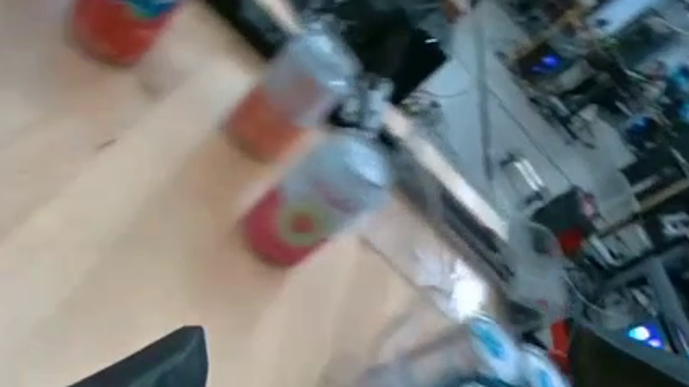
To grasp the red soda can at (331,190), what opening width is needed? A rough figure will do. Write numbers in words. Six centimetres
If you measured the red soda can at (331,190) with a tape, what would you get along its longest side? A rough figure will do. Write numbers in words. Thirteen centimetres
